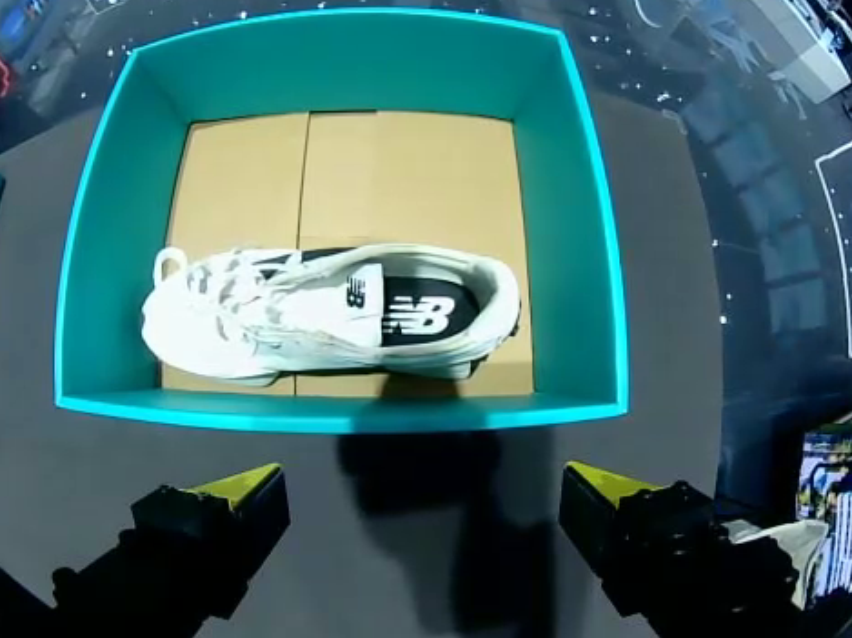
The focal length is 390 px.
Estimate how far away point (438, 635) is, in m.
0.309
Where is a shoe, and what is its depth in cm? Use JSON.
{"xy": [237, 315], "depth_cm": 23.0}
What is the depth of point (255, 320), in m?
0.227
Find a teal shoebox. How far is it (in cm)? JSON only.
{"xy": [356, 59], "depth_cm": 26.6}
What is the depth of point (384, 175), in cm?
34.0
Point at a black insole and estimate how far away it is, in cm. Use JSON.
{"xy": [426, 309], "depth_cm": 28.8}
